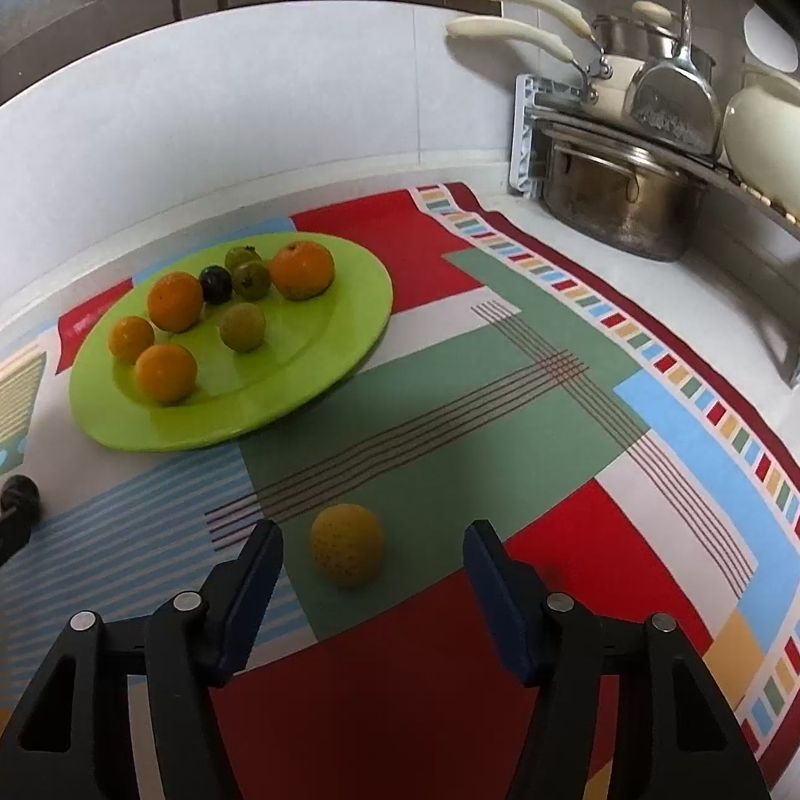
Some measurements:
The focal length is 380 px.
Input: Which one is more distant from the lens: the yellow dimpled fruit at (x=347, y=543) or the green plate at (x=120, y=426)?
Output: the green plate
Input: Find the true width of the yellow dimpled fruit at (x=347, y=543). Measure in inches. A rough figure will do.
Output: 1 inch
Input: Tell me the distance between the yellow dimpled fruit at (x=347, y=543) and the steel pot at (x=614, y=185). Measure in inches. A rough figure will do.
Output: 15 inches
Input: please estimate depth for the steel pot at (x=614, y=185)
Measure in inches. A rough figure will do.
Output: 10 inches
